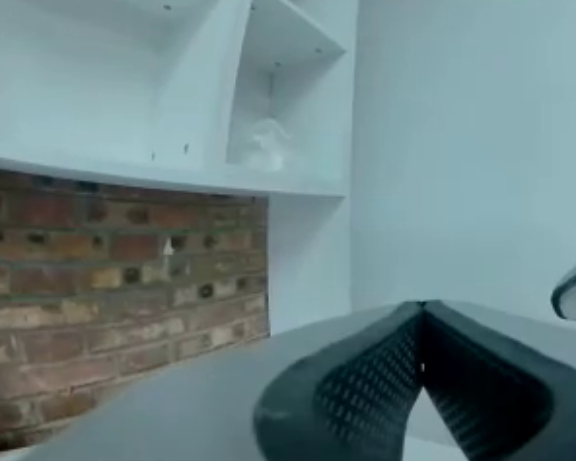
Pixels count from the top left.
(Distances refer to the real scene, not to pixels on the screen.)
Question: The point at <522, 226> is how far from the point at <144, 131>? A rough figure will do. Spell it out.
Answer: Eight hundred seventy-five millimetres.

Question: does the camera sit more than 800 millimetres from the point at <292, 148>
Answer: No.

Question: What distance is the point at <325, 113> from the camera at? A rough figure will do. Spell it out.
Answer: Six hundred eleven millimetres.

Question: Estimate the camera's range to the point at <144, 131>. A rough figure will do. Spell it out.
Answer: Five hundred forty-three millimetres.

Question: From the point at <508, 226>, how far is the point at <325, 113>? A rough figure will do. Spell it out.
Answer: Five hundred fifty-six millimetres.

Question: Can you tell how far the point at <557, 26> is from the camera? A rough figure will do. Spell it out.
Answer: Four hundred forty-one millimetres.

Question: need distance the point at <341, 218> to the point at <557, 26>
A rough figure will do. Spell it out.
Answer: Eight hundred fifteen millimetres.

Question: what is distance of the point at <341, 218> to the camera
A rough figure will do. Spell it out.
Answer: Six hundred seventeen millimetres.

